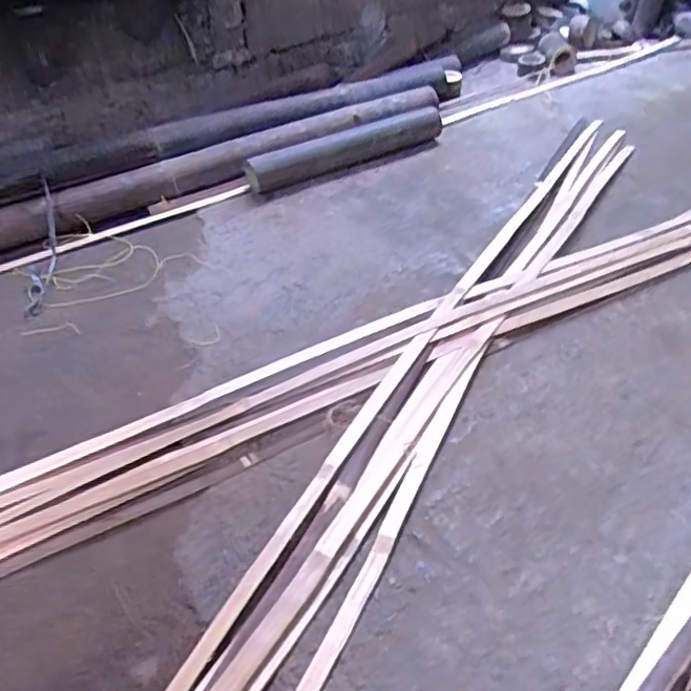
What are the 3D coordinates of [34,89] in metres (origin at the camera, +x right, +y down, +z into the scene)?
(-0.601, -0.494, 1.239)

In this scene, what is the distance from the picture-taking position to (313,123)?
4.513 ft

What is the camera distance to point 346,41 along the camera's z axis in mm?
1589

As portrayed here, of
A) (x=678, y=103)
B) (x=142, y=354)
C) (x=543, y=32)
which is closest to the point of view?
(x=142, y=354)

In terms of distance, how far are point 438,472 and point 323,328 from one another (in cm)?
33.2

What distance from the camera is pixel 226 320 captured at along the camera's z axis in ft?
3.335

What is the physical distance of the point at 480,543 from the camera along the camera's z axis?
2.254ft

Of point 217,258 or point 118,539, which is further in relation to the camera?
point 217,258

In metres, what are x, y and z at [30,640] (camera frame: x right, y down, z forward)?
(-0.309, 0.290, 0.631)

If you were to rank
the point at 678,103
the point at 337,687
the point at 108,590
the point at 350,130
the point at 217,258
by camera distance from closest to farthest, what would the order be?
1. the point at 337,687
2. the point at 108,590
3. the point at 217,258
4. the point at 350,130
5. the point at 678,103

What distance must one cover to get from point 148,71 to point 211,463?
0.975 meters

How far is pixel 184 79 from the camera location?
1.438 m

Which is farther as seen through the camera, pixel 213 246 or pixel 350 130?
pixel 350 130

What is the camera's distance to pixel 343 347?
0.892m

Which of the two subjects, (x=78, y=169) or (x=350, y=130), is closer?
(x=78, y=169)

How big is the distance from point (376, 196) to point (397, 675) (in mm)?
898

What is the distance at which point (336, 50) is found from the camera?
1587 mm

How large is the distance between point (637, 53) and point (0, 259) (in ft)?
5.584

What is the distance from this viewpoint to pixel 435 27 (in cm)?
172.2

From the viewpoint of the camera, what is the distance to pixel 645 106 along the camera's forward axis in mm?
1531

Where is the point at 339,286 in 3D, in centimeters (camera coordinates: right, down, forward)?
(-1.0, -9.8, 105.6)

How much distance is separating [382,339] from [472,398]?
0.150m

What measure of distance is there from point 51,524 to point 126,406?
18.7cm
